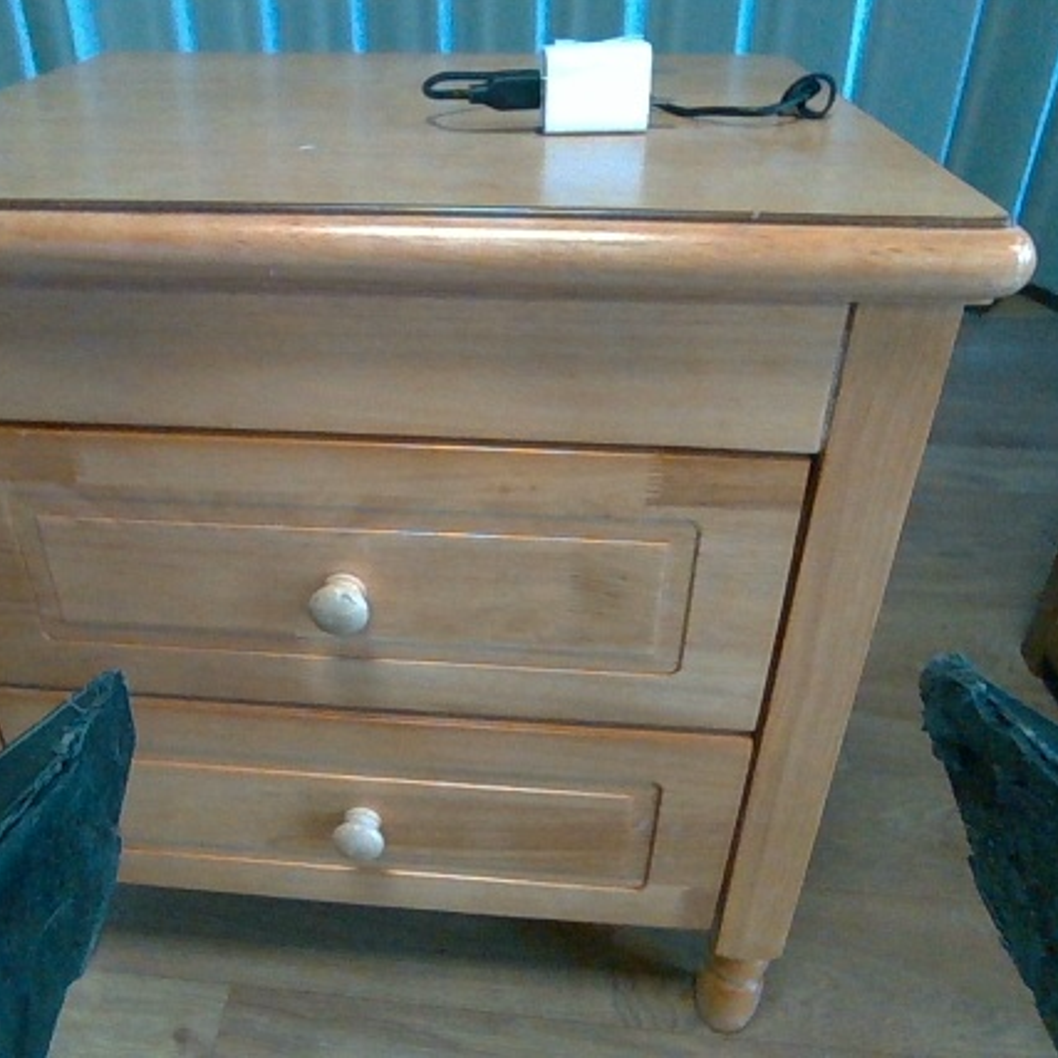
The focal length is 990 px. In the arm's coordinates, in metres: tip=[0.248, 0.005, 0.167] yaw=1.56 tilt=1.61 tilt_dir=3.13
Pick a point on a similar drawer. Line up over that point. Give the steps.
Similar drawer: pixel (390, 799)
Where the gripper would land: below the picture
Offset right in the picture ≈ -0.042 m
Offset up in the picture ≈ 0.288 m
Picture right, in the arm's axes = (cos(yaw), sin(yaw)) = (cos(1.56), sin(1.56)) = (0.011, 1.000)
Picture up, in the arm's axes = (-sin(yaw), cos(yaw)) = (-1.000, 0.011)
Move = offset right × picture right + offset up × picture up = -0.042 × (0.011, 1.000) + 0.288 × (-1.000, 0.011) = (-0.288, -0.039) m
Target = tip + move = (0.248, 0.005) + (-0.288, -0.039) = (-0.040, -0.034) m
Distance to move = √((-0.288)² + (-0.039)²) = 0.291 m
Lined up to begin with (within 0.02 m)? 0.291 ≥ 0.02, so no
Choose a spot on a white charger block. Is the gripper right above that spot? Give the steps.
White charger block: pixel (595, 87)
Where the gripper would land: below the picture
Offset right in the picture ≈ 0.060 m
Offset up in the picture ≈ 0.379 m
Picture right, in the arm's axes = (cos(yaw), sin(yaw)) = (cos(1.56), sin(1.56)) = (0.011, 1.000)
Picture up, in the arm's axes = (-sin(yaw), cos(yaw)) = (-1.000, 0.011)
Move = offset right × picture right + offset up × picture up = 0.060 × (0.011, 1.000) + 0.379 × (-1.000, 0.011) = (-0.378, 0.064) m
Target = tip + move = (0.248, 0.005) + (-0.378, 0.064) = (-0.130, 0.069) m
Distance to move = √((-0.378)² + 0.064²) = 0.383 m
Lined up (within 0.02 m)? 0.383 ≥ 0.02, so no
